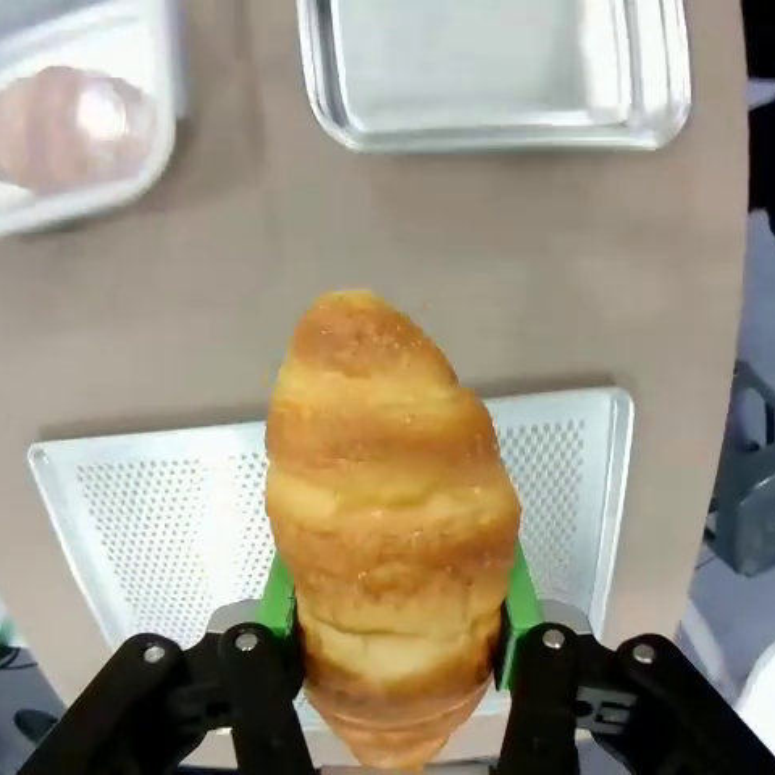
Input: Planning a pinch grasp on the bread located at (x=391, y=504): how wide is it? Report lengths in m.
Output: Around 0.048 m
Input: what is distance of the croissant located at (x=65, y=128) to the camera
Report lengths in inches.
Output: Around 9.5 in
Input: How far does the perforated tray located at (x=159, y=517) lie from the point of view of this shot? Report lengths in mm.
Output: Around 381 mm
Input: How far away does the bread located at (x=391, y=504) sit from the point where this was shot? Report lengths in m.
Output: Around 0.102 m
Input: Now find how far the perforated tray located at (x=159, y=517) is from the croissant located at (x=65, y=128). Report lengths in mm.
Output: Around 261 mm
